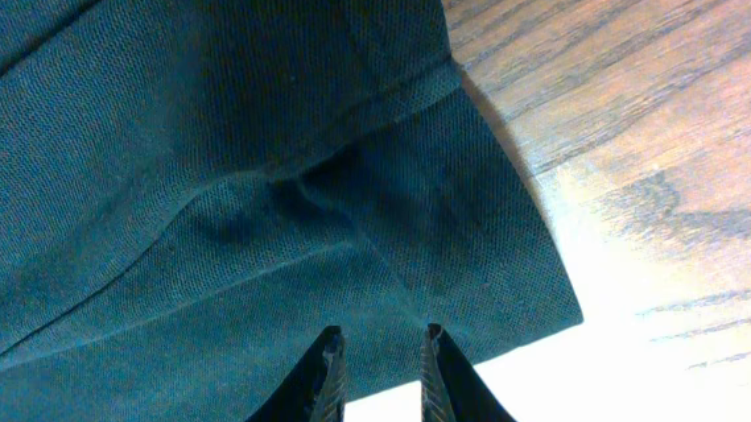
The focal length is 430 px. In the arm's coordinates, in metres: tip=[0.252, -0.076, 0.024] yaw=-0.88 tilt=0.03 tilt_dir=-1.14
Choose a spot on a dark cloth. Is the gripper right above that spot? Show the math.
Dark cloth: at (246, 189)
Where the gripper would land: (381, 273)
Gap right in the image ≈ -0.036 m
Gap up in the image ≈ 0.027 m
Image right, in the arm's axes = (cos(yaw), sin(yaw)) = (cos(-0.88), sin(-0.88)) = (0.637, -0.771)
Image up, in the arm's axes = (-sin(yaw), cos(yaw)) = (0.771, 0.637)
Move = gap right × image right + gap up × image up = -0.036 × (0.637, -0.771) + 0.027 × (0.771, 0.637) = (-0.002, 0.045) m
New position = tip + move = (0.252, -0.076) + (-0.002, 0.045) = (0.250, -0.031) m
Length of the move = √((-0.002)² + 0.045²) = 0.045 m
Lined up (within 0.02 m)? 0.045 ≥ 0.02, so no
